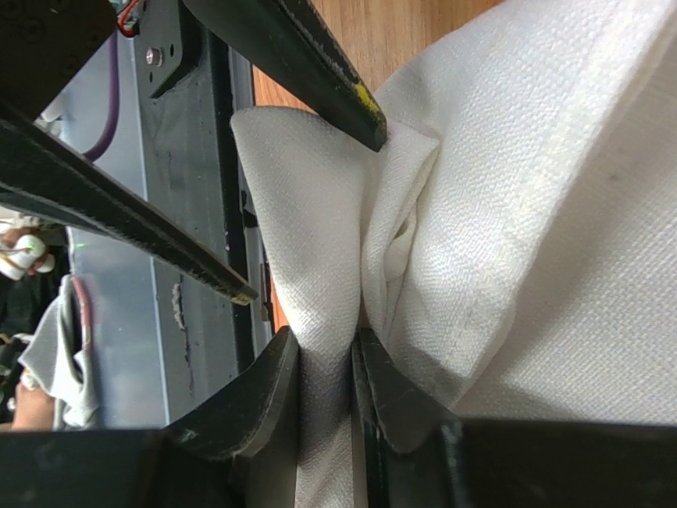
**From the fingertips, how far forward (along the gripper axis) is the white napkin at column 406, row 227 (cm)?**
approximately 1.1 centimetres

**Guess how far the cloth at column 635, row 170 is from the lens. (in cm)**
approximately 8.9 centimetres

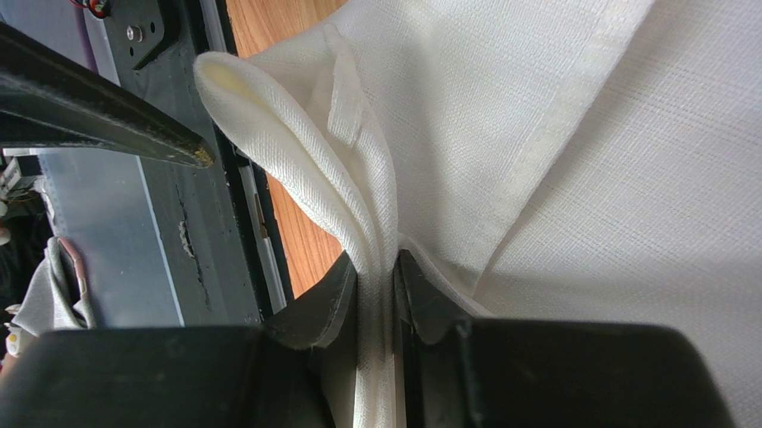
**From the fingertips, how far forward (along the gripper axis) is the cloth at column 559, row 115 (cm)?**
approximately 0.7 centimetres

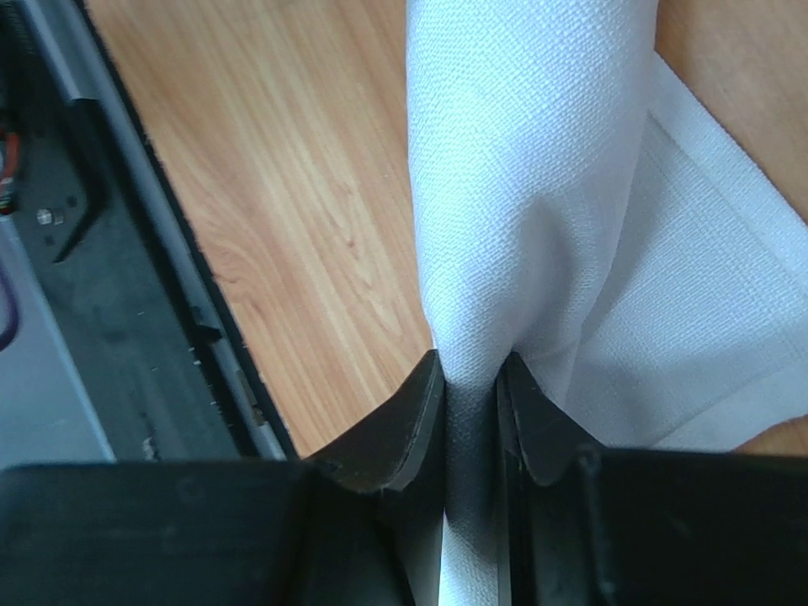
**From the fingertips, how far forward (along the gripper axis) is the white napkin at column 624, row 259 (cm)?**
approximately 1.0 centimetres

